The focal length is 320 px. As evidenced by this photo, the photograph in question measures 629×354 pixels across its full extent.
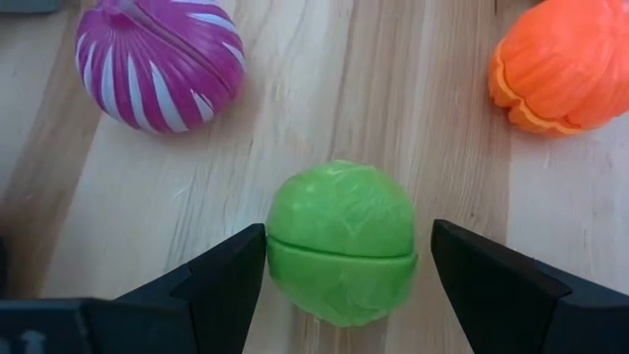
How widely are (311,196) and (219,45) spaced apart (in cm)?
5.8

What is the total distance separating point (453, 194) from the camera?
0.128 meters

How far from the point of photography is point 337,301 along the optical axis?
0.295ft

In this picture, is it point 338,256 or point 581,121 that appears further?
point 581,121

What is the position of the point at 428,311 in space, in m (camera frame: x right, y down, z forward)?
(0.041, 0.049, 0.118)

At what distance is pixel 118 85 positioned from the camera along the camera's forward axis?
0.097 meters

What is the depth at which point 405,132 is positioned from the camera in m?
0.133

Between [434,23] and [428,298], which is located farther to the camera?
[434,23]

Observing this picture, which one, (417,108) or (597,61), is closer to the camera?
(597,61)

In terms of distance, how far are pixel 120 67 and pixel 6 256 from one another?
0.284 ft

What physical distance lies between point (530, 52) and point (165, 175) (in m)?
0.145

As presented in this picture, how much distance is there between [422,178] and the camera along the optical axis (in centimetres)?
12.9

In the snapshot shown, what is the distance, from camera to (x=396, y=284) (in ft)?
0.298

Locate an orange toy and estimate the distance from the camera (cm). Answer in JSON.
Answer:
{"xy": [565, 63], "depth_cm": 10.8}

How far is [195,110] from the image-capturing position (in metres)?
0.107

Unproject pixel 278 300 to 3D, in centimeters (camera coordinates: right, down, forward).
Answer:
(-1.5, 4.4, 11.8)

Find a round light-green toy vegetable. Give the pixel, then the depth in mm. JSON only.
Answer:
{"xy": [341, 241], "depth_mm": 88}

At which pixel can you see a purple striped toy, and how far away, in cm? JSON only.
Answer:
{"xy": [162, 61], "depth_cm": 9.5}

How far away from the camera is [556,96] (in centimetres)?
11.2

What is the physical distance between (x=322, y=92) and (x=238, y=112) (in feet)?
0.120
